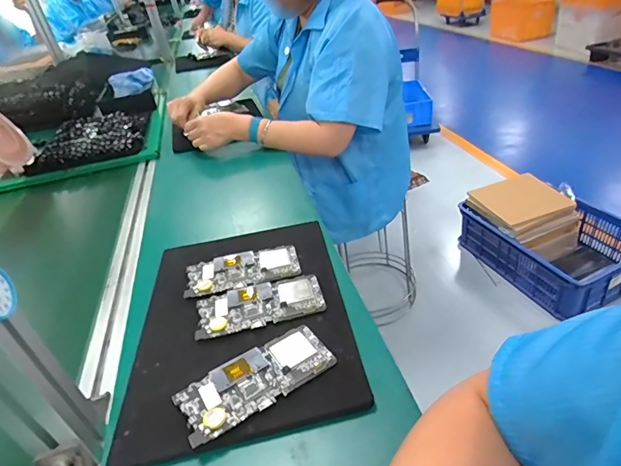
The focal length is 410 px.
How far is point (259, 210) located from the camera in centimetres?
77.3

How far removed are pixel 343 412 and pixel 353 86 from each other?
2.358 feet

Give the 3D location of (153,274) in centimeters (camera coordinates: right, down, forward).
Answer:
(-22.4, 5.9, 61.9)

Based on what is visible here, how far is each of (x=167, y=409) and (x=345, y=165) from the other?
0.773m

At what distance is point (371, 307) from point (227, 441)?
1222 mm

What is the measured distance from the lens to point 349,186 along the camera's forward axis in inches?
43.63

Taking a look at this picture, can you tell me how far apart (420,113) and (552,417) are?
2308 mm

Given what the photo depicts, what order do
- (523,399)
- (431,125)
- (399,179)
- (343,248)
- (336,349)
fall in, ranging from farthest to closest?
(431,125)
(343,248)
(399,179)
(336,349)
(523,399)

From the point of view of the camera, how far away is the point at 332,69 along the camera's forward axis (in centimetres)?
91.3

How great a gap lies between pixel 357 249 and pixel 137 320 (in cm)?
114.6

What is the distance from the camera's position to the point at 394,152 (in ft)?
3.650

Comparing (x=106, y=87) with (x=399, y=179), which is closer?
(x=399, y=179)

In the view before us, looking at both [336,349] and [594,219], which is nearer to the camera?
[336,349]

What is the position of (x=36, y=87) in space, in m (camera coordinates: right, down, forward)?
(-0.801, -0.430, 1.306)

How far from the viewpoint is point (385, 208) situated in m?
1.180

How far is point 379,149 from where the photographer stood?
3.507 ft

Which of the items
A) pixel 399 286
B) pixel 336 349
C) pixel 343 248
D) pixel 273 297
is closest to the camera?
pixel 336 349

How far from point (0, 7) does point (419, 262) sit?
2.292 metres

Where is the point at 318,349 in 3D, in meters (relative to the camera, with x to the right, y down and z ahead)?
(0.010, 0.129, 0.460)

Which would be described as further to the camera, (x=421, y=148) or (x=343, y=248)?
(x=421, y=148)

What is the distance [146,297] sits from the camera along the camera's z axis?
0.577m

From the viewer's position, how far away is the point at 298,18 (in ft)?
3.470

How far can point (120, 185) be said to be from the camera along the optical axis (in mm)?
1012
